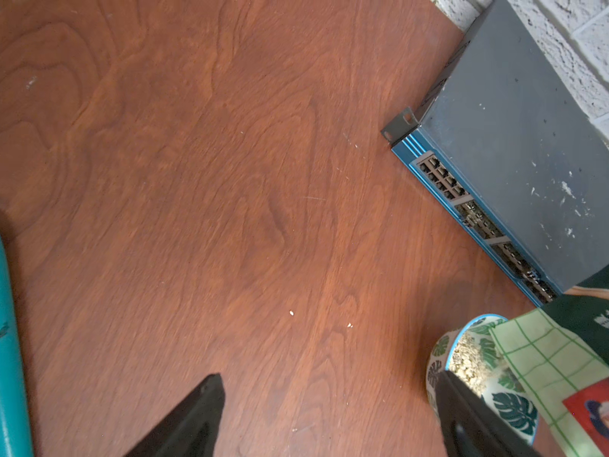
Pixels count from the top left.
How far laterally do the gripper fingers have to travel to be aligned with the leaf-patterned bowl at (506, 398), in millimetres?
right 167 mm
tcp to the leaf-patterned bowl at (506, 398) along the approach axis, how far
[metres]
0.090 m
